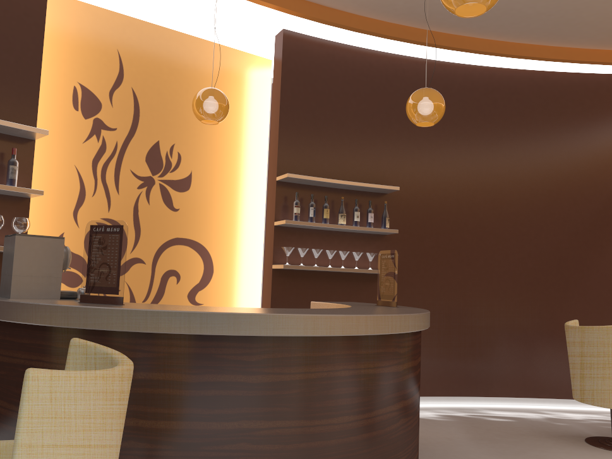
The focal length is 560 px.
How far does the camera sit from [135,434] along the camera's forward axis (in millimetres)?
2431

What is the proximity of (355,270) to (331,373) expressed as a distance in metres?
2.90

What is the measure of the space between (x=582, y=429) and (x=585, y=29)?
4.01 meters

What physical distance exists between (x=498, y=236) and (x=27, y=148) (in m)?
4.77

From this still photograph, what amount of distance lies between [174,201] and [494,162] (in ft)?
11.7

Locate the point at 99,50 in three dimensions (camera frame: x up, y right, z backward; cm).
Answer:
(171, -197, -534)

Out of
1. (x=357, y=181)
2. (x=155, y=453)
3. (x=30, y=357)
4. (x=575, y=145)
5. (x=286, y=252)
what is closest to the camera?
(x=155, y=453)

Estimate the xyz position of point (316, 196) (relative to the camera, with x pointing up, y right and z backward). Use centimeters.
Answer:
(33, 10, -571)

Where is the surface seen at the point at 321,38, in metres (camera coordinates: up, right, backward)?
(2.06, 0.17, -6.04)

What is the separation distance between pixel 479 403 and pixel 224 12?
4915mm

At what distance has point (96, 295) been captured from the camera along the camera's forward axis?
2756 mm

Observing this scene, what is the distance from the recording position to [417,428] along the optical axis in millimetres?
3380

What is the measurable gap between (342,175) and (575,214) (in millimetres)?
2735

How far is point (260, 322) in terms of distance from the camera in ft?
8.16

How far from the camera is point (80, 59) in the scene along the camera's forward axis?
17.2 feet

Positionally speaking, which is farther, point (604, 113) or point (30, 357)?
point (604, 113)

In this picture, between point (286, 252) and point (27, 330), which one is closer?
point (27, 330)

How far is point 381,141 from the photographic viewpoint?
6.05 metres

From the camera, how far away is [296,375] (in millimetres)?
2586

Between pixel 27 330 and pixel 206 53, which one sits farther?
pixel 206 53

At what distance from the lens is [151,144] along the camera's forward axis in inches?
220

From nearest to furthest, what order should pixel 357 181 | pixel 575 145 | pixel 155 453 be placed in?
1. pixel 155 453
2. pixel 357 181
3. pixel 575 145

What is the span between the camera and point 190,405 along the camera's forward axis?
96.4 inches
